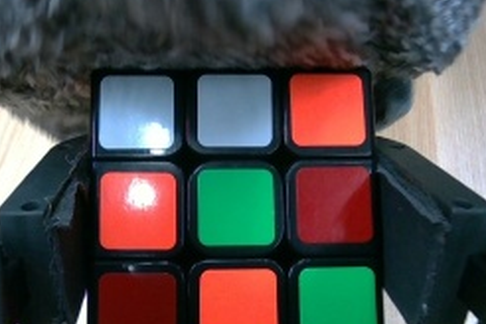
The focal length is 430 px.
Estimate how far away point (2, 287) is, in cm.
6.4
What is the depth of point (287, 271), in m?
0.086
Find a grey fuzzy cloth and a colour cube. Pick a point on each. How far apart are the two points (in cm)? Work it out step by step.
Grey fuzzy cloth: at (14, 12), depth: about 8.2 cm
Colour cube: at (236, 249), depth: about 8.6 cm
Difference in the image plane: about 6.3 cm
Depth difference = 8.6 - 8.2 = 0.4 cm
Total distance = sqrt(difference in the image plane^2 + depth difference^2) = sqrt(6.3^2 + 0.4^2) = 6.3 cm
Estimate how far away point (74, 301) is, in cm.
8.1
